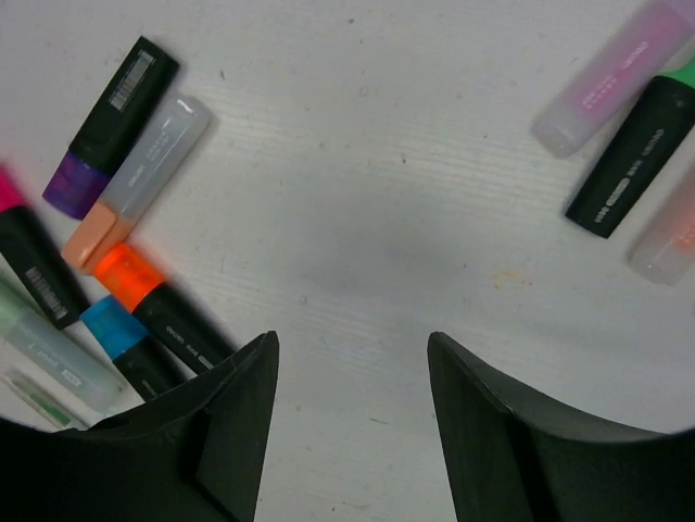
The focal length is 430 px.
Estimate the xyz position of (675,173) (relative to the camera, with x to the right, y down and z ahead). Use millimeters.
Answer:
(157, -46, 207)

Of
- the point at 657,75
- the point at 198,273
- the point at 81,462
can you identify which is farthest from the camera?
the point at 198,273

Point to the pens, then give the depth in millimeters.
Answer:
(115, 92), 221 millimeters

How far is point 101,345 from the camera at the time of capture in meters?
0.246

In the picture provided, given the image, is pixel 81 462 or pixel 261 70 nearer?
pixel 81 462

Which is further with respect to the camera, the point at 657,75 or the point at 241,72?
the point at 241,72

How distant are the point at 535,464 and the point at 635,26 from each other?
21.9 cm

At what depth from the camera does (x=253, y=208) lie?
236 mm

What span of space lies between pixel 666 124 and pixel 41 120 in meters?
0.326

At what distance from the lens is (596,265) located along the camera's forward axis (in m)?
0.219

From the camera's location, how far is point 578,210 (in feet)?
0.686

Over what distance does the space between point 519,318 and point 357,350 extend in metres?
0.090

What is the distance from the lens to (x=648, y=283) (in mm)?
217

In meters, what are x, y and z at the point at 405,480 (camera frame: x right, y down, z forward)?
(0.029, 0.126, 0.253)

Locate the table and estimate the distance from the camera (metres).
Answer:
(379, 240), 0.231 metres

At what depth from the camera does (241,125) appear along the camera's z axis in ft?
0.753

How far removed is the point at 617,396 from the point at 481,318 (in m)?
0.085

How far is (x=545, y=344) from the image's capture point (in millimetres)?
229

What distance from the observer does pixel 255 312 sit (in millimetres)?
246
